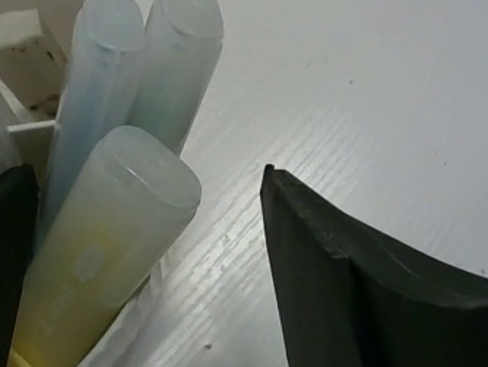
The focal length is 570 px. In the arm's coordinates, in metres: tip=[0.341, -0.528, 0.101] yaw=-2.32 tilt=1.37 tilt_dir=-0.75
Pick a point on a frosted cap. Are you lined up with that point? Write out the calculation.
Frosted cap: pixel (135, 158)
Going straight down, the gripper lands at: (146, 183)
Gap right in the image ≈ 0.000 m
Gap up in the image ≈ -0.008 m, ignoring height (the point only appears above the landing spot because of the viewpoint)
Image right, in the arm's axes = (cos(yaw), sin(yaw)) = (cos(-2.32), sin(-2.32)) = (-0.681, -0.732)
Image up, in the arm's axes = (-sin(yaw), cos(yaw)) = (0.732, -0.681)
Move = gap right × image right + gap up × image up = 0.000 × (-0.681, -0.732) + (-0.008) × (0.732, -0.681) = (-0.006, 0.005) m
Goal = tip + move = (0.341, -0.528) + (-0.006, 0.005) = (0.335, -0.523) m
Length of the move = √((-0.006)² + 0.005²) = 0.008 m
Lined up (within 0.02 m)? 0.008 < 0.02, so yes
